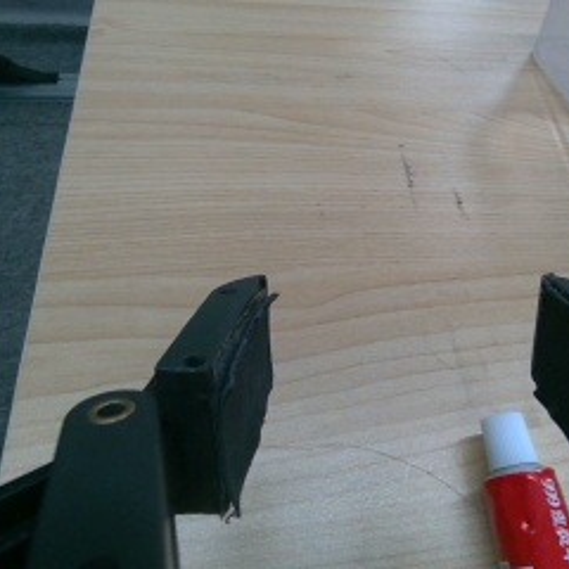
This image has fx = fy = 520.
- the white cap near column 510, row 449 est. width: 0.5 in.
